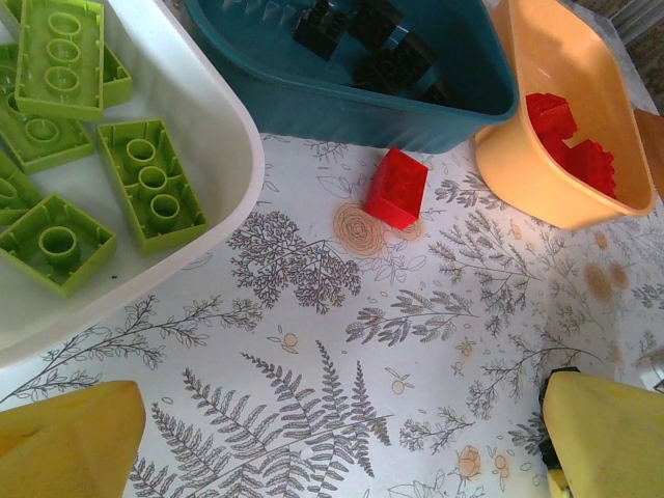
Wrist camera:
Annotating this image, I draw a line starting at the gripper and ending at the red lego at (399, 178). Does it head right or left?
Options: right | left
right
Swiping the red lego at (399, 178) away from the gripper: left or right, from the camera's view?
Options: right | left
right
